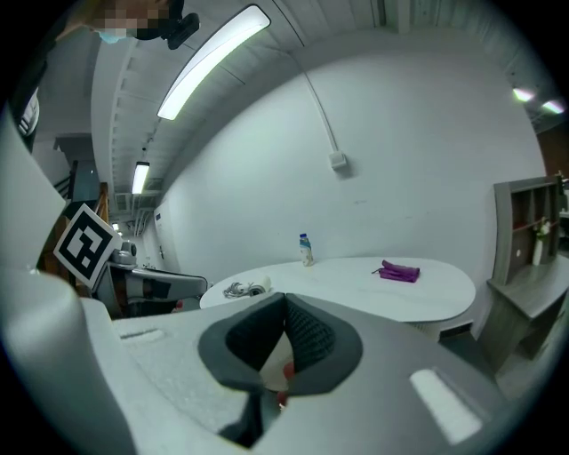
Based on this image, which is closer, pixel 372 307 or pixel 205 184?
pixel 372 307

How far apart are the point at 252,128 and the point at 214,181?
0.70 metres

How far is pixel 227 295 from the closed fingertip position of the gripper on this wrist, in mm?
628

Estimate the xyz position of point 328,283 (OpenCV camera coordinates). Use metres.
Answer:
(0.190, 0.252, 0.542)

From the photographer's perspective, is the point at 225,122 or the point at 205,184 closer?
the point at 225,122

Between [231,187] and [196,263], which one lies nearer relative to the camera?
[231,187]

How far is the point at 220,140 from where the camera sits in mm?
1243

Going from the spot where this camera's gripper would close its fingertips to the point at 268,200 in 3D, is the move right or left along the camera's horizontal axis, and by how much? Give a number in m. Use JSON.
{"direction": "left", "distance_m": 0.117}

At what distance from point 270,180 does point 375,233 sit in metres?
0.81

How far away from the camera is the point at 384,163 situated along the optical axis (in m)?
0.62

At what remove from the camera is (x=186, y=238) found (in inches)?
74.19

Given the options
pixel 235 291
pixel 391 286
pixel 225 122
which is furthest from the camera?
pixel 225 122

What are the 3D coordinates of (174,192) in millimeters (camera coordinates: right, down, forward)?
(-2020, -621, 2015)

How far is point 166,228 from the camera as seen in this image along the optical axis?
2.45 meters

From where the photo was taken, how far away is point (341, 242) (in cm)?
80.0

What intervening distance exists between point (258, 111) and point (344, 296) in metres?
1.47

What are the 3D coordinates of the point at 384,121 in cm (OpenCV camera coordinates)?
(59.7, -63.0, 56.8)

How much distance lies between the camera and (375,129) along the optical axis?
606 mm

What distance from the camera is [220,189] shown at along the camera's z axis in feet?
4.28

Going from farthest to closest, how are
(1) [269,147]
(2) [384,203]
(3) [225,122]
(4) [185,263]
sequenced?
(4) [185,263], (3) [225,122], (1) [269,147], (2) [384,203]

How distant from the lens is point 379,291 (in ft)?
1.27

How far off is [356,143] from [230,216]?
3.934 ft

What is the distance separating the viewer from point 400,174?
586 mm

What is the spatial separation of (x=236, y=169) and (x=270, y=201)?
509mm

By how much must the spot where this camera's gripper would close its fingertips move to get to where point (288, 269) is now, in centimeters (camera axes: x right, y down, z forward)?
(3.0, 22.4, 72.2)

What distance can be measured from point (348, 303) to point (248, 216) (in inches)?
38.83

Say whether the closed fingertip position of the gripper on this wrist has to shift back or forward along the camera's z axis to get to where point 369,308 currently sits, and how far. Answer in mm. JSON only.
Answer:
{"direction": "forward", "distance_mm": 218}
